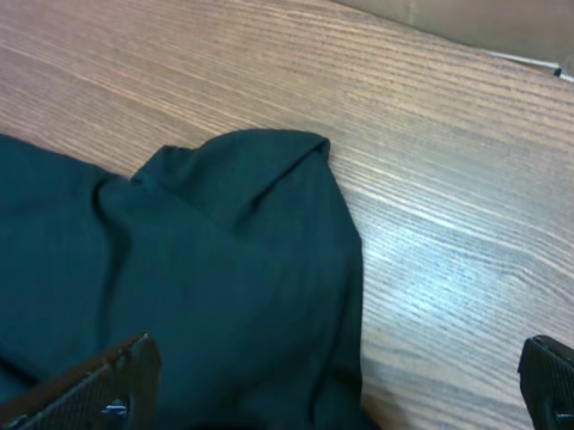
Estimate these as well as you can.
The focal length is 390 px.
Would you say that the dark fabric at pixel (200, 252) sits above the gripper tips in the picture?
yes
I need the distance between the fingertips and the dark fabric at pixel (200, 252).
about 24 cm
